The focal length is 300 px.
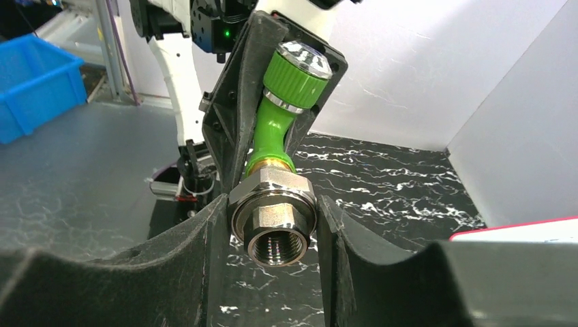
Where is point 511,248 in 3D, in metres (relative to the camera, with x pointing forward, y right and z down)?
(0.035, 0.026, 0.010)

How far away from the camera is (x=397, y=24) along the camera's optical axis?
2.343 feet

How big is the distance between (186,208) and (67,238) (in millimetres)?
207

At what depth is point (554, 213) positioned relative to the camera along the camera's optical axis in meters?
0.662

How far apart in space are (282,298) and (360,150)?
501mm

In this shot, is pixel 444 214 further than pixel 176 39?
Yes

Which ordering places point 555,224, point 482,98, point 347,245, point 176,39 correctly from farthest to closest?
point 482,98
point 555,224
point 176,39
point 347,245

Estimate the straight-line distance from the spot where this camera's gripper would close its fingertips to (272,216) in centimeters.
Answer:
2.9

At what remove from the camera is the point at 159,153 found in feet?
2.283

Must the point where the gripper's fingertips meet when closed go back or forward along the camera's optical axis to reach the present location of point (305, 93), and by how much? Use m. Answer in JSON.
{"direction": "forward", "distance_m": 0.027}

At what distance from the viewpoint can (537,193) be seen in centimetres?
70.0

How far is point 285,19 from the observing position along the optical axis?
19.9 centimetres

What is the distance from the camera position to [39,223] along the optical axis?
1.722 ft

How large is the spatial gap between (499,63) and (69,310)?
1.007 meters

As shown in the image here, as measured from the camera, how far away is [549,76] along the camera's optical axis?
0.705 meters

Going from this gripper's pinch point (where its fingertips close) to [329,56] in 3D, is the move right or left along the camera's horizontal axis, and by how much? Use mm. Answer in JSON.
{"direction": "right", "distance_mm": 36}

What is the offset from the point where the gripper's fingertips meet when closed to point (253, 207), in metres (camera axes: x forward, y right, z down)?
(-0.025, -0.007, 0.000)

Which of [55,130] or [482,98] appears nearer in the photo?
[55,130]

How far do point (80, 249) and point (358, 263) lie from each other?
1.965ft

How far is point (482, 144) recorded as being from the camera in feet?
2.842

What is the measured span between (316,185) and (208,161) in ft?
0.973

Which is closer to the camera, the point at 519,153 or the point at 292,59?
the point at 292,59

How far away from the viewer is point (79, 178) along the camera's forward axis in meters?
0.604

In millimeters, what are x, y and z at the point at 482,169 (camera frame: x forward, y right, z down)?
(856, 565, 10)

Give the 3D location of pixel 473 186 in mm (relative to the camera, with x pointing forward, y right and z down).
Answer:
(873, 547, 59)

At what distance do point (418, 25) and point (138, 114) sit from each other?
74.3 centimetres

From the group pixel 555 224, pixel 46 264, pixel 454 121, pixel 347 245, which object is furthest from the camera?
pixel 454 121
